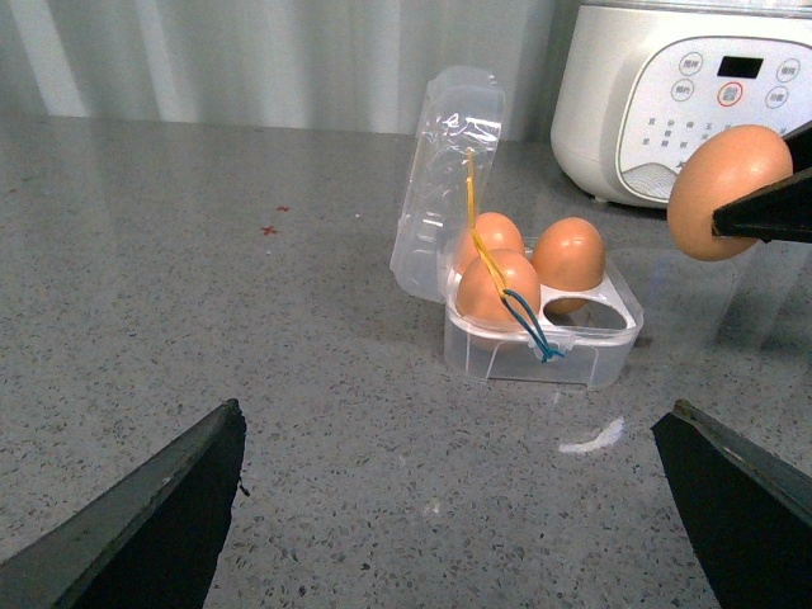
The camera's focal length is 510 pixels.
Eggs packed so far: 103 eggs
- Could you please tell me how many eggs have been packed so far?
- 103 eggs
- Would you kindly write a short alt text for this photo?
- Brown eggs in a clear plastic holder on a speckled grey surface, with another egg held by a gripper at the right and a white appliance behind.
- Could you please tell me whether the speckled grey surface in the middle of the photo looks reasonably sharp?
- Yes, the surface looks reasonably sharp, with its speckles clearly visible.
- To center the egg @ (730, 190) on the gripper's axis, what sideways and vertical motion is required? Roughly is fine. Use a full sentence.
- To face the egg @ (730, 190) head-on, the hand should translate 13 cm to the right and 1 cm up.
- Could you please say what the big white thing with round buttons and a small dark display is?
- A white kitchen appliance, possibly a rice cooker
